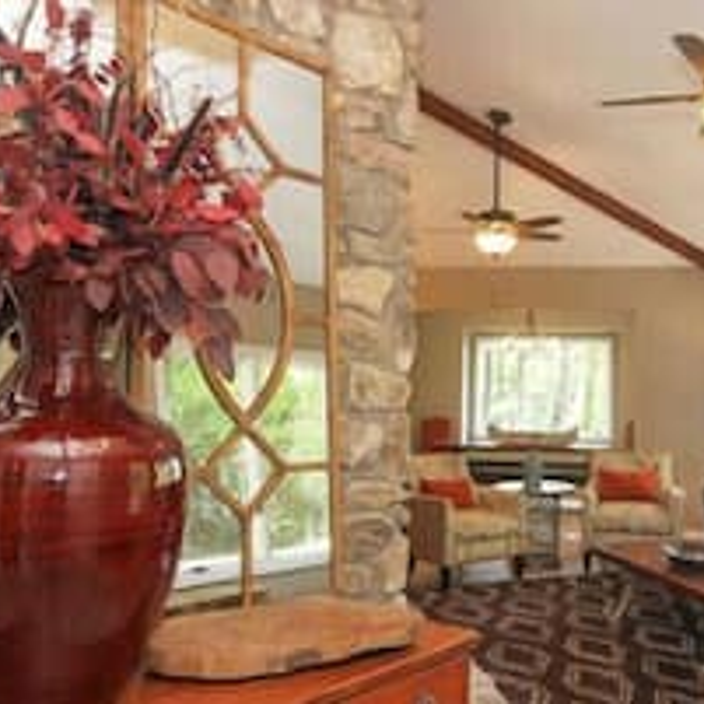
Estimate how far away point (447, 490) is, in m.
6.875
